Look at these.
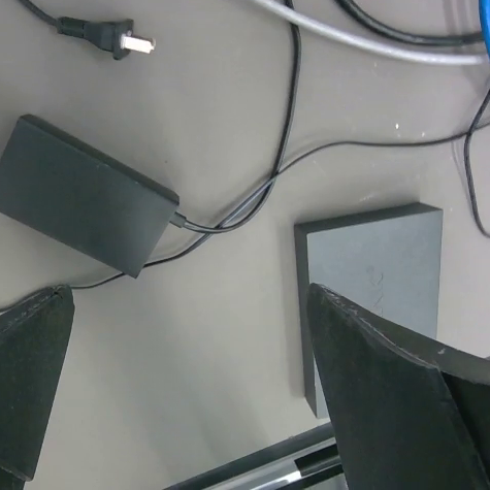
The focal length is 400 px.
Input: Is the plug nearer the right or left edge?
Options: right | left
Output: left
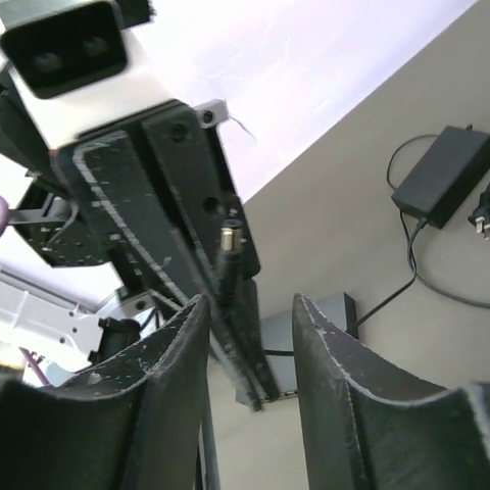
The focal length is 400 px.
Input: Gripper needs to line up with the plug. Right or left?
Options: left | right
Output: right
